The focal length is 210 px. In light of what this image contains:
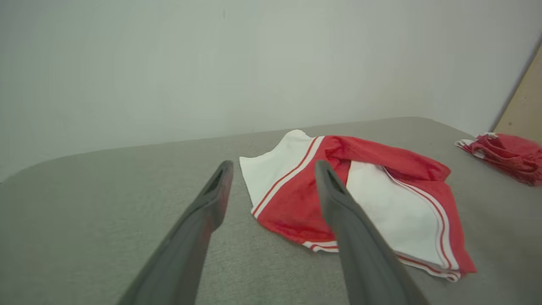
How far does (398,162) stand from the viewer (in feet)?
0.90

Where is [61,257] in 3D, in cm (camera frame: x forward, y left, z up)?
(19.6, 21.1, -11.2)

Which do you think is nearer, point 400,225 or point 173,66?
point 400,225

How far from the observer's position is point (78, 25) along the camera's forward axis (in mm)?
410

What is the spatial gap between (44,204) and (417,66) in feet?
3.35

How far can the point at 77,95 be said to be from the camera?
46.5 cm

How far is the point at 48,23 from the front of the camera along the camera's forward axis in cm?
39.2

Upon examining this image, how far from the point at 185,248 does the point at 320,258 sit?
0.19 metres

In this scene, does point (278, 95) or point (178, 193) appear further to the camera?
point (278, 95)

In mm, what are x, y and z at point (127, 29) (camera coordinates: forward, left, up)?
(441, 314, 259)

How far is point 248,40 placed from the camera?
52.6 cm

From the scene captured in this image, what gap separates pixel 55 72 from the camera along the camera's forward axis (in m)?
0.43

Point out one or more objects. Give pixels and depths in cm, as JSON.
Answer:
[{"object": "garment", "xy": [381, 199], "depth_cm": 22.9}]

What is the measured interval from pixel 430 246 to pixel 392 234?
4.2 centimetres

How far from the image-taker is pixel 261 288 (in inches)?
7.26

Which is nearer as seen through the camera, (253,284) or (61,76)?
(253,284)

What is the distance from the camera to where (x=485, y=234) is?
0.25 metres

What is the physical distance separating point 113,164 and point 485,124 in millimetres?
1546
